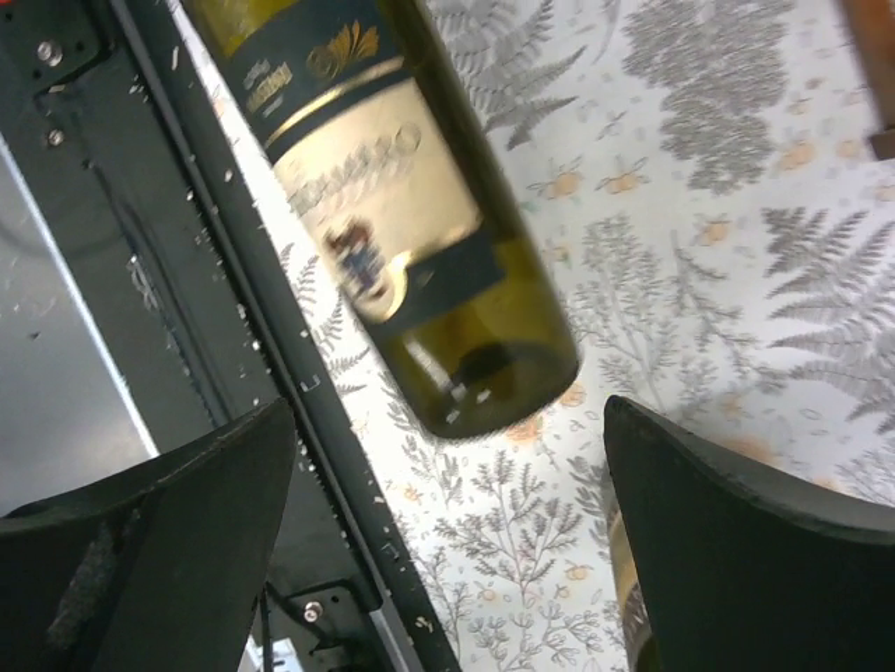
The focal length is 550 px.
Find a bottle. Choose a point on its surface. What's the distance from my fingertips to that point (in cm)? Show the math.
Where the fingertips would meet: at (446, 413), depth: about 14.9 cm
Bottle: at (350, 94), depth: about 16.3 cm
Ahead = object depth - fingertip depth = 16.3 - 14.9 = 1.4 cm
Right of the fingertips: about -2.9 cm
Down from the fingertips: about -9.3 cm
Straight-line distance = sqrt(ahead^2 + right^2 + down^2) = sqrt(1.4^2 + (-2.9)^2 + (-9.3)^2) = 9.8 cm
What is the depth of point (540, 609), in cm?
40.1
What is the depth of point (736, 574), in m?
0.080
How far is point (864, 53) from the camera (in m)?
0.285
